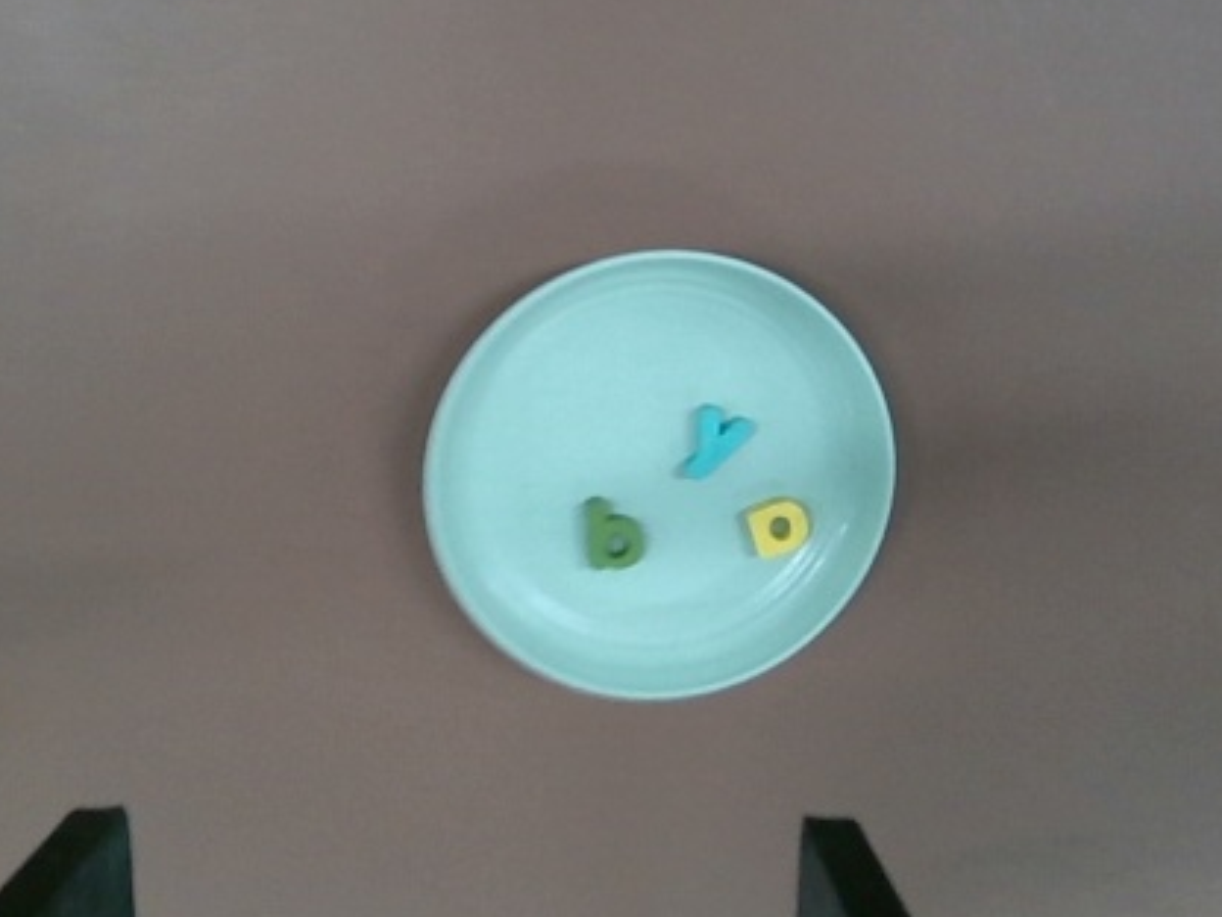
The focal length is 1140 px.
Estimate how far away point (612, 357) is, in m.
0.484
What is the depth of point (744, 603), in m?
0.516
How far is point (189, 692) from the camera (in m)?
0.526
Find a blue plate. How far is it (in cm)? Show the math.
Position in the image: (656, 395)
Edges: (494, 641), (824, 311)
Size in pixels = sqrt((824 - 494)**2 + (641 - 311)**2) = 467 px
Real size ~ 19.9 cm
Distance = focal length * real size / size in pixels = 1140 * 19.9 / 467 = 48.6 cm
